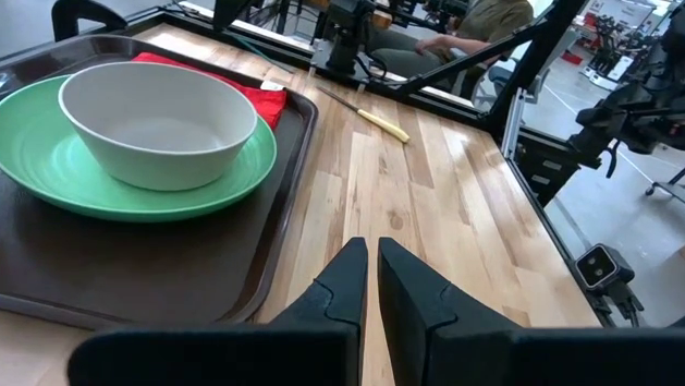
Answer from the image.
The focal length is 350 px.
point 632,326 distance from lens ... 38.4 centimetres
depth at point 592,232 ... 246.7 centimetres
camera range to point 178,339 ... 3.4 centimetres
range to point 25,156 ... 30.7 centimetres
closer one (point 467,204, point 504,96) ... point 467,204
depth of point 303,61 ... 74.9 centimetres
